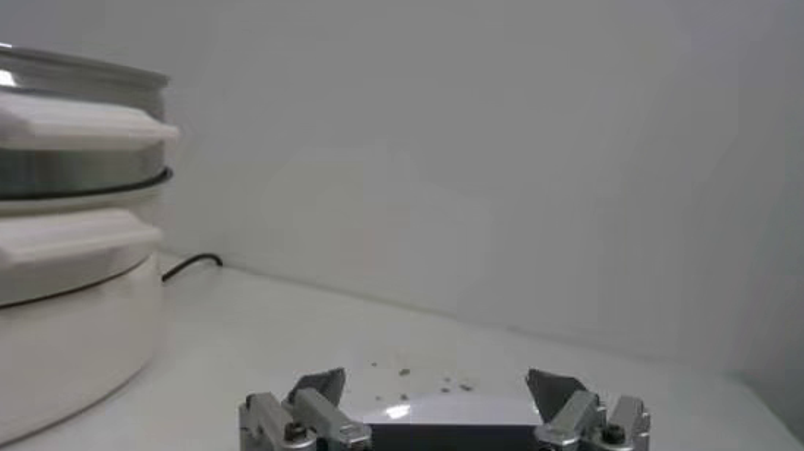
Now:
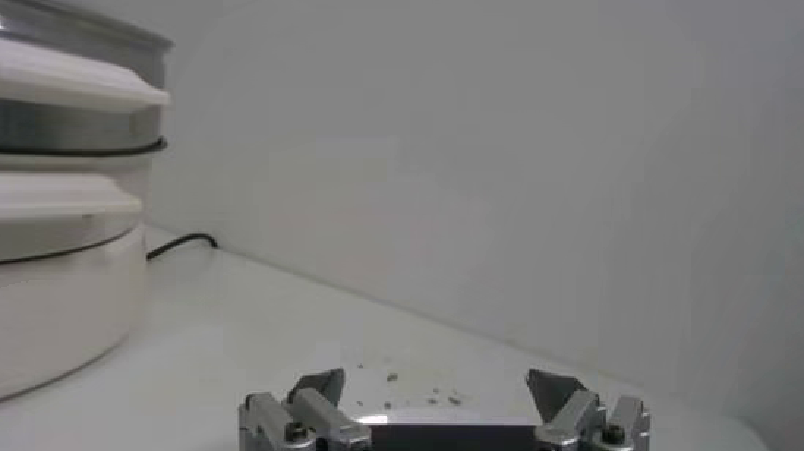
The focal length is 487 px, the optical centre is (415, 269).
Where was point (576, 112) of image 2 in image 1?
[554, 103]
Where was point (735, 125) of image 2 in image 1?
[706, 102]
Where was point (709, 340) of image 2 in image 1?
[702, 308]
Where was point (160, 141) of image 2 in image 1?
[165, 171]
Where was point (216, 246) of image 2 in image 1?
[221, 264]
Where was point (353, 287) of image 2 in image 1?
[358, 291]
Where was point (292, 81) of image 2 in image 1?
[280, 99]
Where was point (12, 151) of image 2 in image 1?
[42, 196]
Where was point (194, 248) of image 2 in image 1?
[200, 268]
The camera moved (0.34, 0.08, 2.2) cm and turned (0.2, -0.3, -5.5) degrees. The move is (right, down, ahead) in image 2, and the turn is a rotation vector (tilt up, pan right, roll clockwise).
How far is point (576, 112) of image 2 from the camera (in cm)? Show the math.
Match in image 1: (554, 103)
Lens distortion: small
With the camera's turn undone = (554, 103) rotated by (-0.2, 0.3, 5.5) degrees = (572, 119)
Disparity in y = 119 - 112 = 7 px, too small to triangulate
Depth ≈ 46.6 cm
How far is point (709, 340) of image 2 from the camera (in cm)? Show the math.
Match in image 1: (702, 308)
Lens distortion: small
With the camera's turn undone = (702, 308) rotated by (-0.2, 0.3, 5.5) degrees = (700, 337)
Disparity in x = 700 - 709 = -9 px, too small to triangulate
Depth ≈ 48.0 cm
